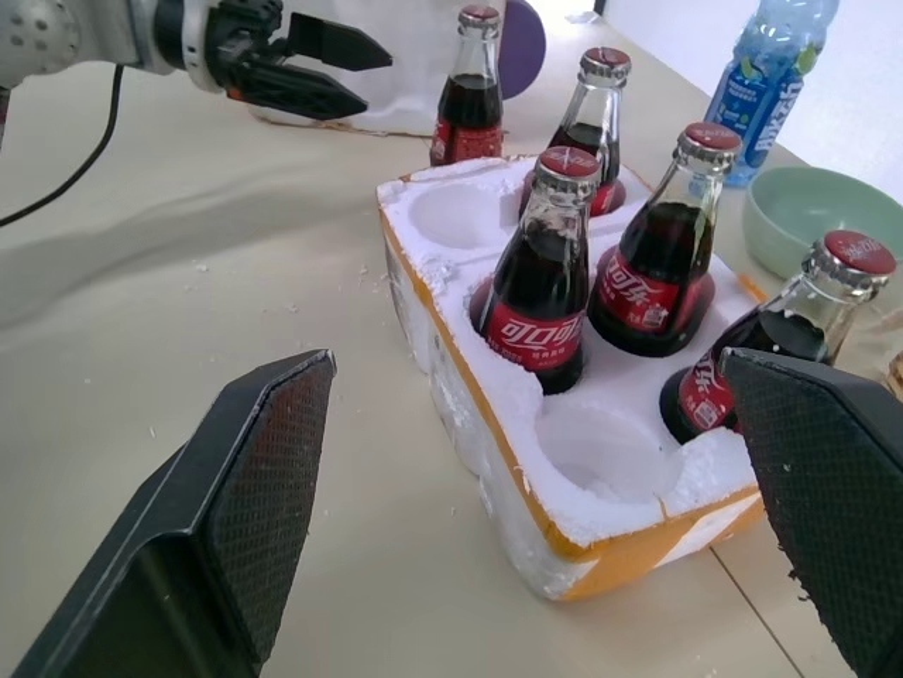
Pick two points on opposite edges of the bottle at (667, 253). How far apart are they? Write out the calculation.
Actual span ≈ 12.3 cm
Edges: (622, 349), (727, 130)
Span in the image = √((727 − 622)² + (349 − 130)²) = 243 px
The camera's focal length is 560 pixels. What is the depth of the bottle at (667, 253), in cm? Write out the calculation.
Distance = focal length × actual span / span in the image = 560 × 12.3 / 243 = 28.3 cm
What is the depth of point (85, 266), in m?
0.43
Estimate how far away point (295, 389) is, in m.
0.08
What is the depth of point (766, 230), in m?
0.45
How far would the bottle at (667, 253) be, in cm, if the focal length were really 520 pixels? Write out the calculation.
Distance = focal length × actual span / span in the image = 520 × 12.3 / 243 = 26.3 cm
